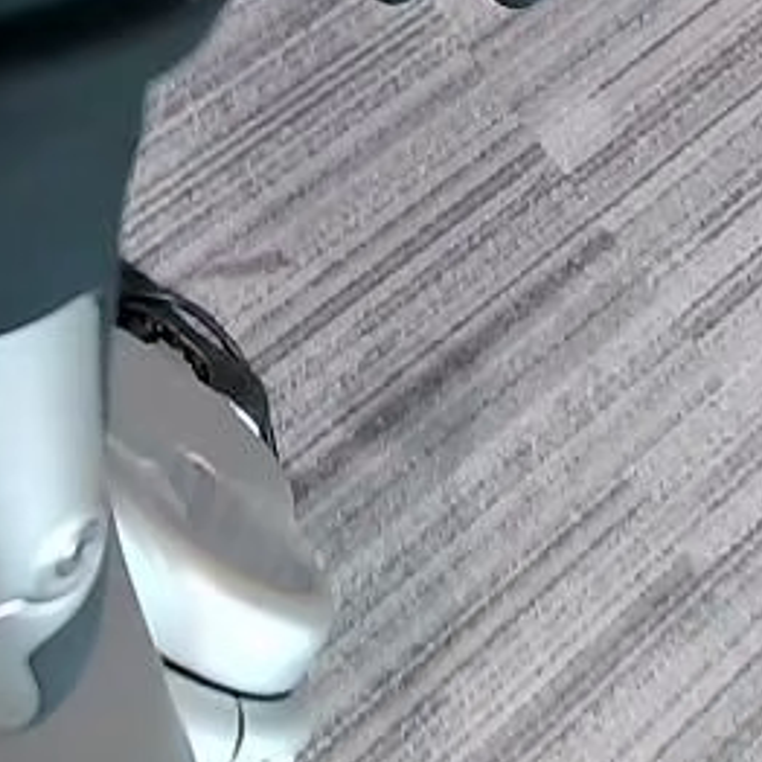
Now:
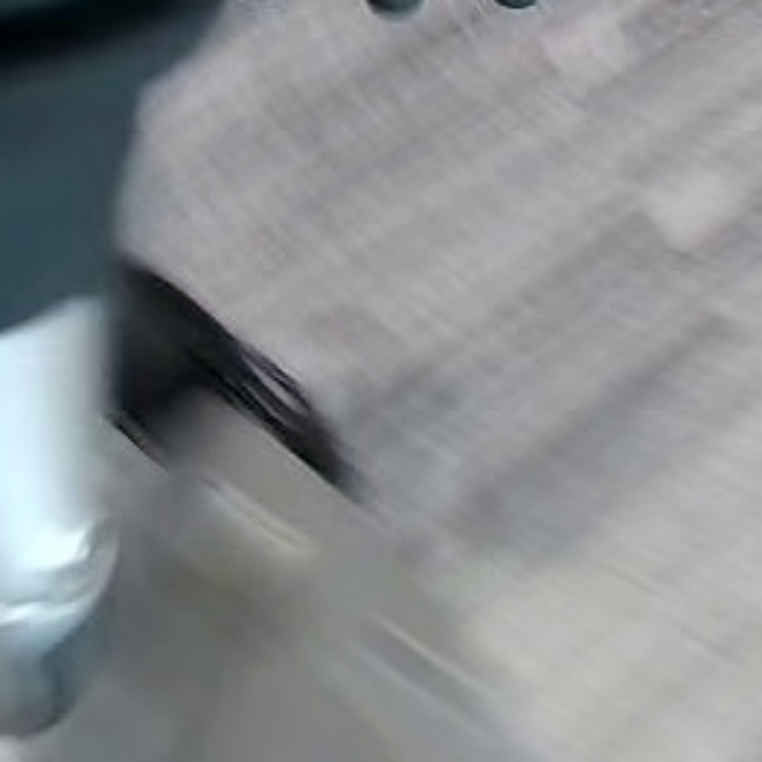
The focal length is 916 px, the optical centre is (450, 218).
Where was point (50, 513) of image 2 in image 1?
on the gripper
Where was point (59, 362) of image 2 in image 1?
on the gripper
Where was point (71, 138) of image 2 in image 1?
on the gripper
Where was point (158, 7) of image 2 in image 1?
on the gripper
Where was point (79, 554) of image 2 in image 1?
on the gripper
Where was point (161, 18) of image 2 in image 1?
on the gripper
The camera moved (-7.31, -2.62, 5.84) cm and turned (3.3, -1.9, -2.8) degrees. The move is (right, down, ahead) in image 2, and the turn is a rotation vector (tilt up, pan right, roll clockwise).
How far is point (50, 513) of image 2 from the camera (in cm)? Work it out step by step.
Match in image 1: it moves with the camera, so can't triangulate
Depth by eye ≈ 11.1 cm
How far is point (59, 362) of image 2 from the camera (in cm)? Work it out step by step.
Match in image 1: it moves with the camera, so can't triangulate
Depth by eye ≈ 9.0 cm
